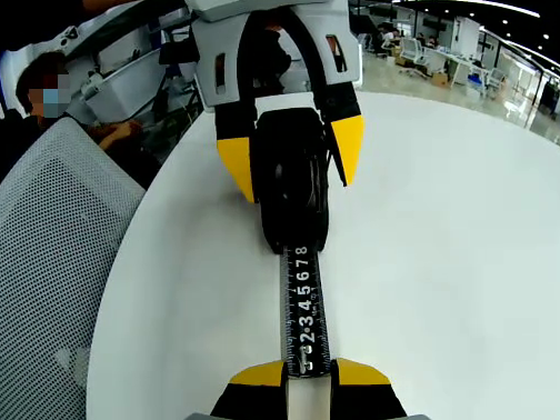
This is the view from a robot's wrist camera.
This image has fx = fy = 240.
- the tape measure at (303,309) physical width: 23 millimeters
